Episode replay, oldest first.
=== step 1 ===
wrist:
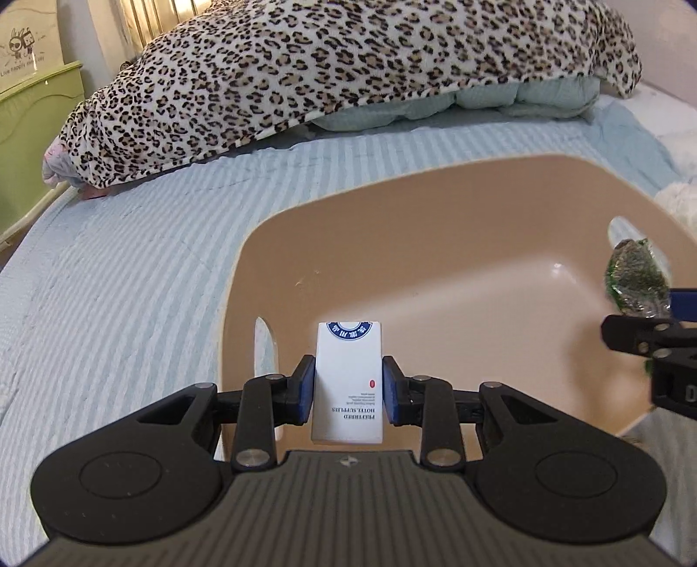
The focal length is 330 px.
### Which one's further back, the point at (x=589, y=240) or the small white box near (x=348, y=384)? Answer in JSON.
{"estimate": "point at (x=589, y=240)"}

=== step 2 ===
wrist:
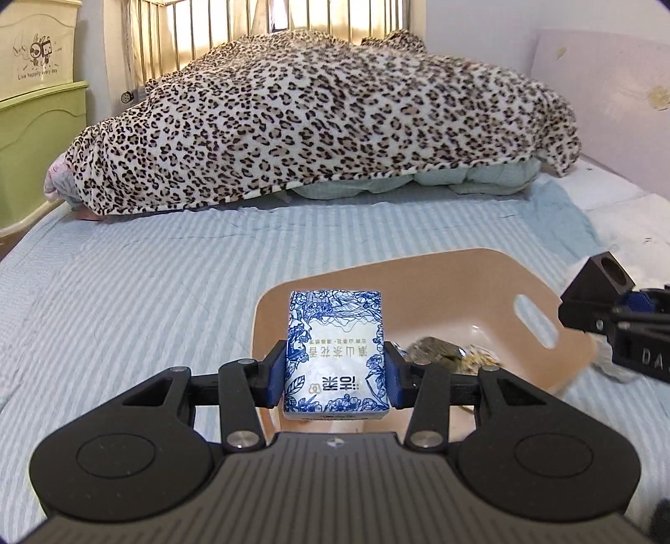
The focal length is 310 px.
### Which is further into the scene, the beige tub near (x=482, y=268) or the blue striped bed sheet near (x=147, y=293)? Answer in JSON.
{"estimate": "blue striped bed sheet"}

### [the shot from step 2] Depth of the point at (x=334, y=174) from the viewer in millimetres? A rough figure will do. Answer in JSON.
{"estimate_mm": 671}

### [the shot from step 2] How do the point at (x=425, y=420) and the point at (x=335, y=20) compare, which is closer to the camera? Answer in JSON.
{"estimate": "point at (x=425, y=420)"}

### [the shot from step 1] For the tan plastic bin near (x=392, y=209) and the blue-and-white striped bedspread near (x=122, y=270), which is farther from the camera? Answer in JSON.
{"estimate": "blue-and-white striped bedspread"}

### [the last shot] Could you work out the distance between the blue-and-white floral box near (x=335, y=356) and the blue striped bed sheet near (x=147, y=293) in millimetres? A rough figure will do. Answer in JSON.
{"estimate_mm": 452}

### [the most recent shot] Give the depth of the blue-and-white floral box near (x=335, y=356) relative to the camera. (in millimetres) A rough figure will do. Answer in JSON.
{"estimate_mm": 132}

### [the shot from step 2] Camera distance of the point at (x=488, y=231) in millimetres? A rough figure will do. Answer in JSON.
{"estimate_mm": 601}

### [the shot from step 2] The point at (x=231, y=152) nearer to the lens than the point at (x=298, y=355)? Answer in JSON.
{"estimate": false}

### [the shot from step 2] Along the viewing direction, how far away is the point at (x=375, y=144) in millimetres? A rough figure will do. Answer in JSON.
{"estimate_mm": 634}

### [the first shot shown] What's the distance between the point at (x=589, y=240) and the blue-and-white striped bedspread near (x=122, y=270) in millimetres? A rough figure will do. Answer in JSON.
{"estimate_mm": 570}

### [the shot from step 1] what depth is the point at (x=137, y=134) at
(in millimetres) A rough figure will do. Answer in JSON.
{"estimate_mm": 542}

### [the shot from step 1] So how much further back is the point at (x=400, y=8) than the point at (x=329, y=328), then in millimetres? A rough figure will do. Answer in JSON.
{"estimate_mm": 262}

